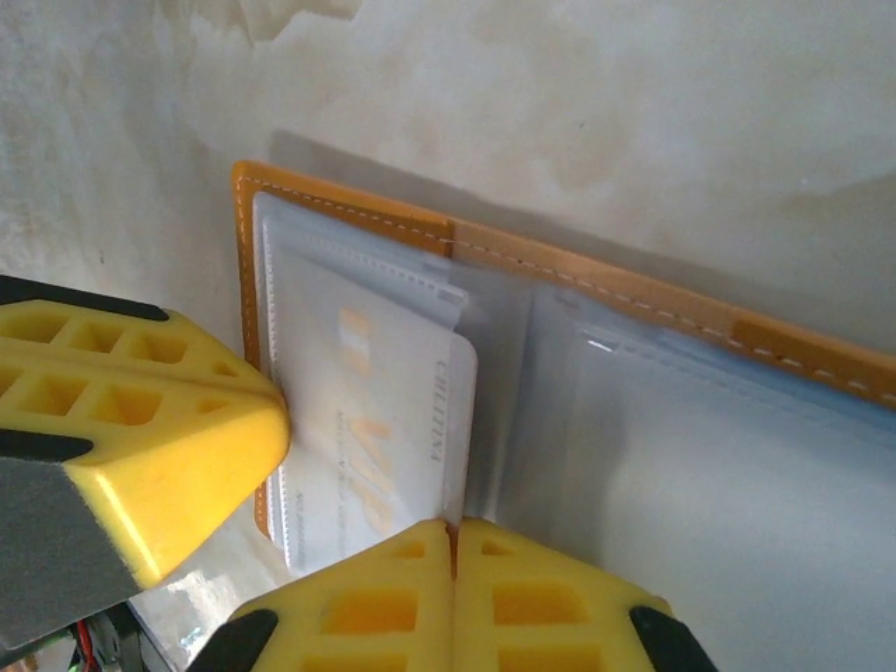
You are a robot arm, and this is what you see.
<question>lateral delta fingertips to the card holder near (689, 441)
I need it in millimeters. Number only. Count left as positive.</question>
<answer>-31</answer>
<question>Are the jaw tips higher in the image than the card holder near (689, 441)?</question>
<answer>no</answer>
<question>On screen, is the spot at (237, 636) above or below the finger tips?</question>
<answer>below</answer>
